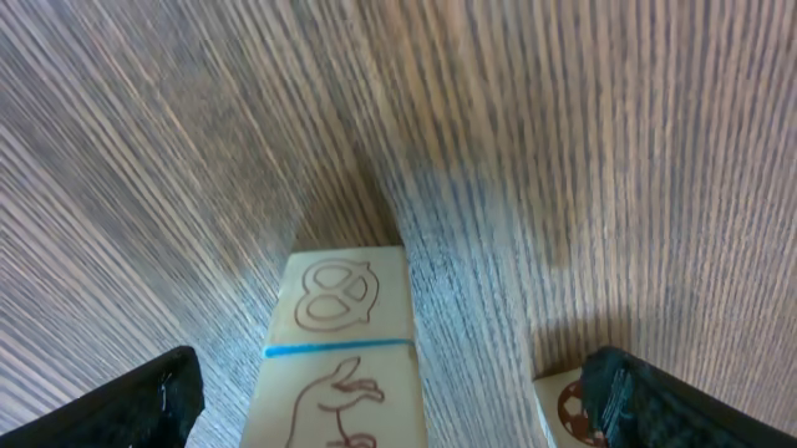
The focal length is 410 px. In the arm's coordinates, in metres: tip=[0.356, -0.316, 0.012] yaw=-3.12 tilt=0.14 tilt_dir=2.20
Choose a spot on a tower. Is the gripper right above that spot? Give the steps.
Tower: pixel (339, 326)
Spot straight below the gripper: (391, 304)
Error right in the picture: about -0.012 m
Error up in the picture: about 0.020 m (as if seen from straight overhead; perspective puts the point's pixel below the landing spot)
Picture right, in the arm's axes = (cos(yaw), sin(yaw)) = (cos(-3.12), sin(-3.12)) = (-1.000, -0.022)
Picture up, in the arm's axes = (-sin(yaw), cos(yaw)) = (0.022, -1.000)
Move = error right * picture right + error up * picture up = -0.012 * (-1.000, -0.022) + 0.020 * (0.022, -1.000) = (0.012, -0.020) m
New position = tip + move = (0.356, -0.316) + (0.012, -0.020) = (0.368, -0.336) m
Length of the move = sqrt(0.012^2 + (-0.020)^2) = 0.023 m
Lined up (within 0.02 m)? 0.023 >= 0.02, so no
